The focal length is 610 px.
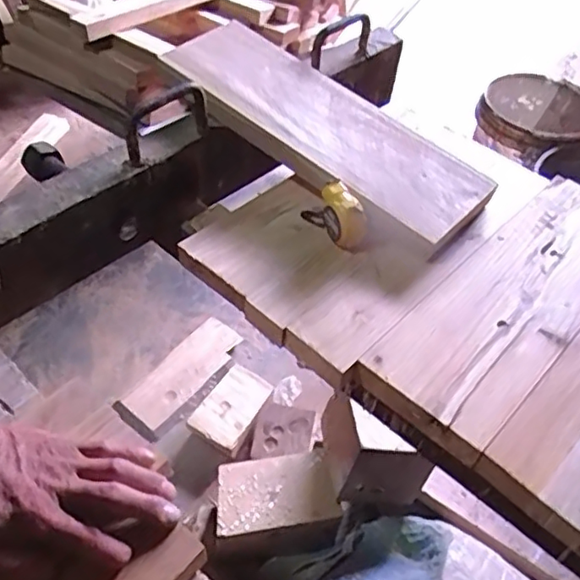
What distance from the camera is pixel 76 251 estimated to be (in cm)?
68.3

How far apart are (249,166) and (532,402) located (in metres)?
0.469

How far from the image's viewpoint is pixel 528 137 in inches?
62.92

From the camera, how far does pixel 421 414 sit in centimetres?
55.8

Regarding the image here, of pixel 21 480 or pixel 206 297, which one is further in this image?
pixel 206 297

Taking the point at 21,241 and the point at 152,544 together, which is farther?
the point at 21,241

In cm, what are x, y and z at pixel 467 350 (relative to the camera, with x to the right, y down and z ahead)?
(17.5, 6.0, 60.1)

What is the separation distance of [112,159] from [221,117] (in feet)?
0.500

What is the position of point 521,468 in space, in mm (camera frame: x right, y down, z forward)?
(198, 153, 519)

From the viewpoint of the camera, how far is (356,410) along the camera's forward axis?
1008 mm

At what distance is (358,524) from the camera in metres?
1.115

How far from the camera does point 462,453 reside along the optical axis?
0.545 metres

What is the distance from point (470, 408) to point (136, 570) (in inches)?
12.36

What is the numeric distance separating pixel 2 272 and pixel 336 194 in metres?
0.366

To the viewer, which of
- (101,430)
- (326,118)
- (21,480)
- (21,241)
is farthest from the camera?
(326,118)

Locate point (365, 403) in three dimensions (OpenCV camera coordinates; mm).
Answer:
(85, 128, 682)

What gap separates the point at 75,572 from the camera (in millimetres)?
438

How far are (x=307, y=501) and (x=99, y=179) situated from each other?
0.665 m

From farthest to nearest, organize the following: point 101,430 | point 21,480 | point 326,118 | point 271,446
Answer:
point 271,446, point 326,118, point 101,430, point 21,480

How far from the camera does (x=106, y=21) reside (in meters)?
1.269

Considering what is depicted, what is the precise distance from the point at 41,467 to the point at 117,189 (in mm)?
339

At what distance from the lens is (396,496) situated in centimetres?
107.7
